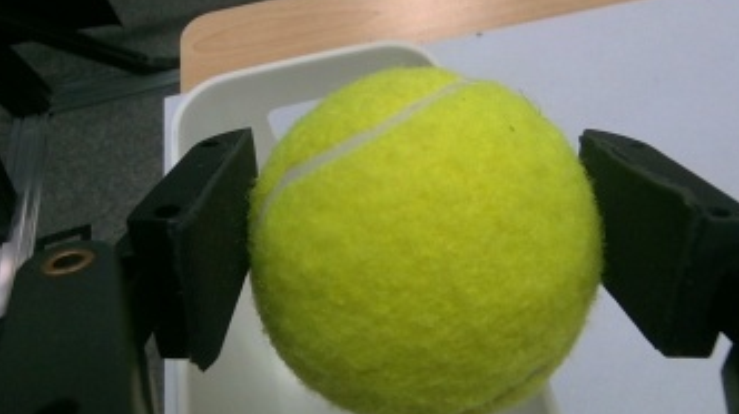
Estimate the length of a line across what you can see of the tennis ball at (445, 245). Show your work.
Physical span ≈ 6.5 cm
Endpoints: (252, 245), (599, 245)
Span in pixels = 599 − 252 = 347 px
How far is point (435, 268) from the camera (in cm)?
7.6
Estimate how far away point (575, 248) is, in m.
0.085
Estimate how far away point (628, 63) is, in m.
0.291
